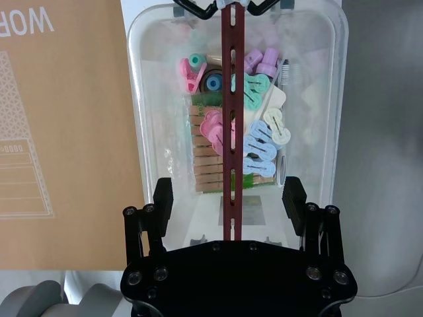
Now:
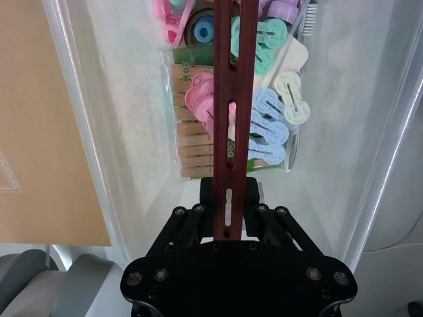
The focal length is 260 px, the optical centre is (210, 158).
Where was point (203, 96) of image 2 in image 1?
[213, 124]
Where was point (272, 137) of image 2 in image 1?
[264, 154]
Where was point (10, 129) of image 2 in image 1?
[55, 161]
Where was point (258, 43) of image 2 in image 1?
[250, 89]
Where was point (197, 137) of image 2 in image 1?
[208, 158]
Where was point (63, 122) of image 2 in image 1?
[99, 154]
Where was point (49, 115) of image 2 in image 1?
[89, 149]
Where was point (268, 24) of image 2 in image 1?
[256, 77]
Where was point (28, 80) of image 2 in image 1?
[78, 122]
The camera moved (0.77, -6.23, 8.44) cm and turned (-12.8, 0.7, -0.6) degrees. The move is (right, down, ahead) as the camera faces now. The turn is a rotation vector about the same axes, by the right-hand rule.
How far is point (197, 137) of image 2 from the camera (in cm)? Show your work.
Match in image 1: (208, 158)
Lens distortion: small
Without the rotation = (208, 158) rotated by (12.8, -0.7, 0.6) degrees = (205, 99)
Disparity in y = 99 - 137 = -38 px
Pixels from centre = 99 - 158 = -59 px
Depth = (focal length * move down - pixels from centre * move ahead) / disparity = (260 * (-6.23) - (-59) * 8.44) / (-38) = (-1619.8 - (-497.96)) / (-38) = -1121.84 / (-38) = 29.5 cm
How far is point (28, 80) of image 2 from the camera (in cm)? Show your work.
Match in image 1: (78, 122)
Lens distortion: small
Without the rotation = (78, 122) rotated by (12.8, -0.7, 0.6) degrees = (67, 58)
Disparity in x = 67 - 28 = 39 px
Pixels from centre = 67 - 210 = -143 px
Depth = (focal length * move right - pixels from centre * move ahead) / disparity = (260 * 0.77 - (-143) * 8.44) / 39 = (200.2 - (-1206.92)) / 39 = 1407.12 / 39 = 36.1 cm
